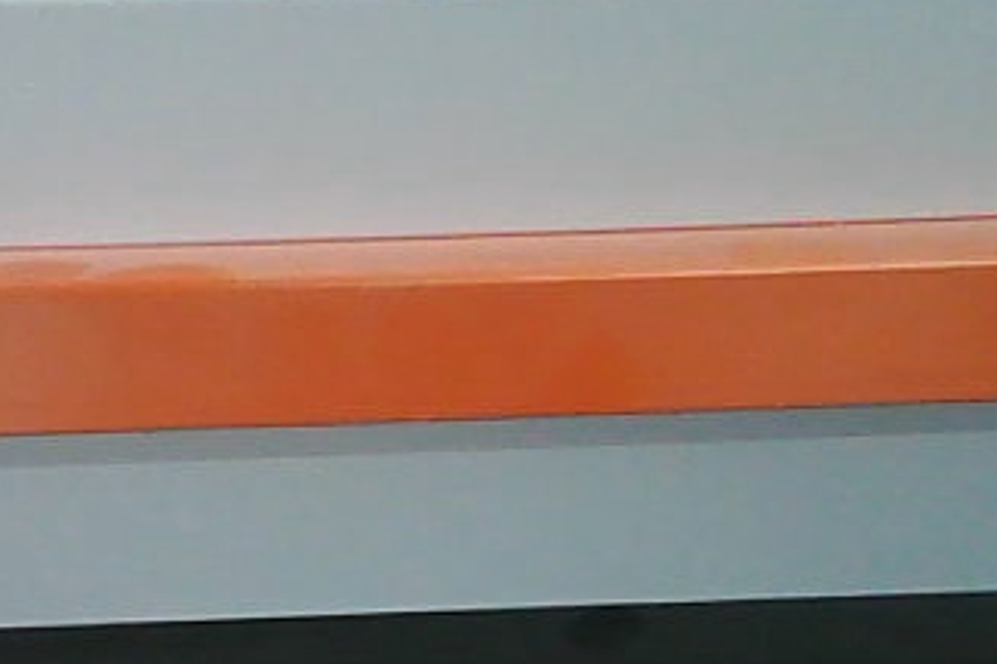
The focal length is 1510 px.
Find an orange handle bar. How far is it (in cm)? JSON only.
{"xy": [429, 336], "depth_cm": 20.9}
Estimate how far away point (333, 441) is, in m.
0.23
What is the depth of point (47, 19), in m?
0.21
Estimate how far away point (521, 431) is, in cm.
22.7
